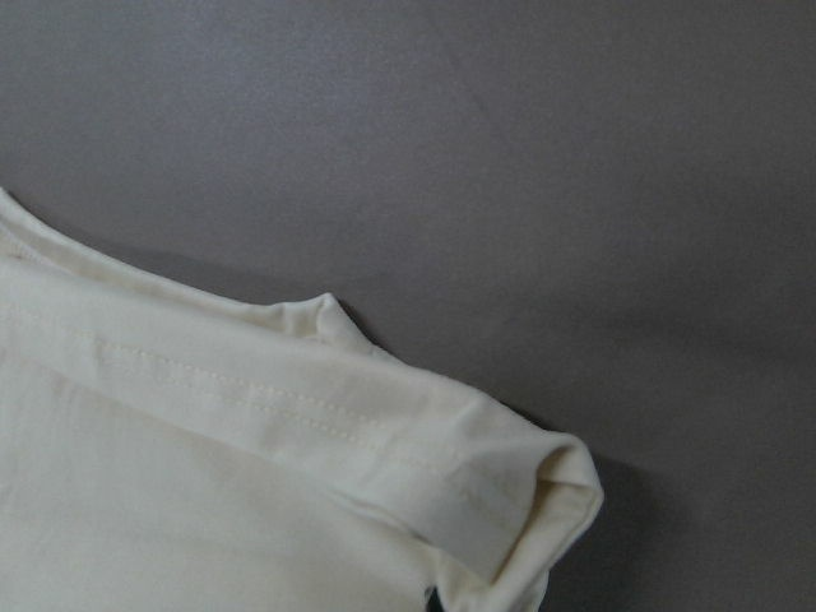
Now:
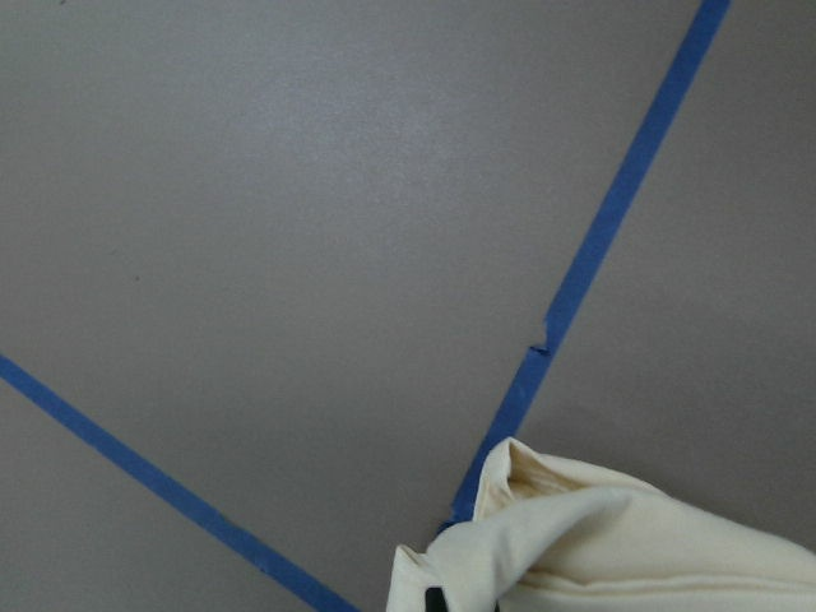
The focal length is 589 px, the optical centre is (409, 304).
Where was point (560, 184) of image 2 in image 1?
out of view
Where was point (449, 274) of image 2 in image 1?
out of view
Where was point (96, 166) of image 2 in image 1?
out of view
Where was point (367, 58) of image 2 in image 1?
out of view
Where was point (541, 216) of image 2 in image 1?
out of view
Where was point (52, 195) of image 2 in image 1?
out of view
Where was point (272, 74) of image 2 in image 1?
out of view
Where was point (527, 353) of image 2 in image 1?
out of view
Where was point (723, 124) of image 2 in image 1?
out of view
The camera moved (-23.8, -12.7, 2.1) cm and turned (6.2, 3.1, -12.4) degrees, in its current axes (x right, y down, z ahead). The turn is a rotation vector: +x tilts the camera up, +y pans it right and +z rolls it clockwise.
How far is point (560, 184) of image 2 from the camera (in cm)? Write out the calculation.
In image 1: out of view, so can't triangulate
Depth by eye ≈ 23.4 cm
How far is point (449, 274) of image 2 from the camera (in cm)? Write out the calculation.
In image 1: out of view, so can't triangulate
Depth by eye ≈ 24.1 cm
